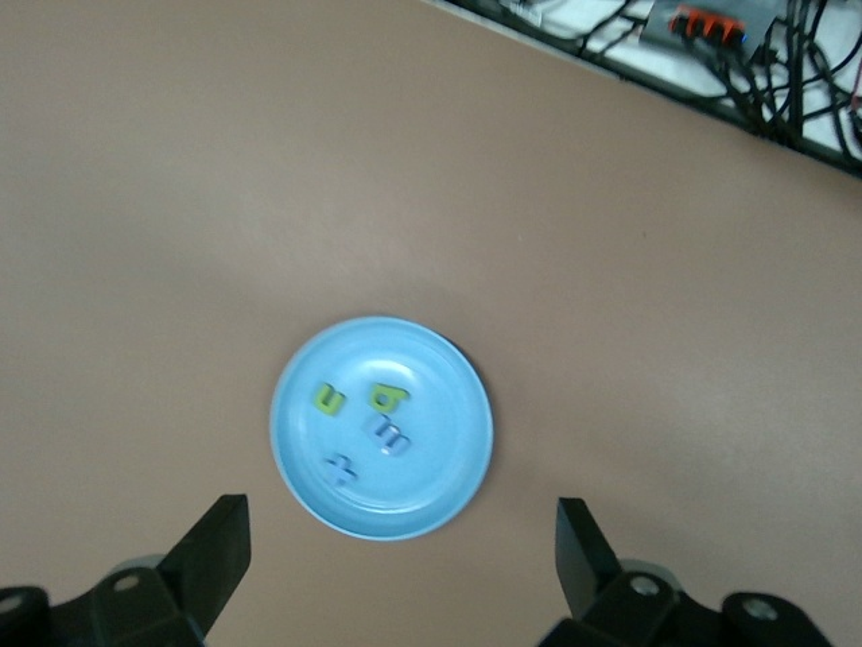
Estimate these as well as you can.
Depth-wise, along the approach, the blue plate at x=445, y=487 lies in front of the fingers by 300 millimeters.
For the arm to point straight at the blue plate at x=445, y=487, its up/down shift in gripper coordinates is 107 millimeters down.
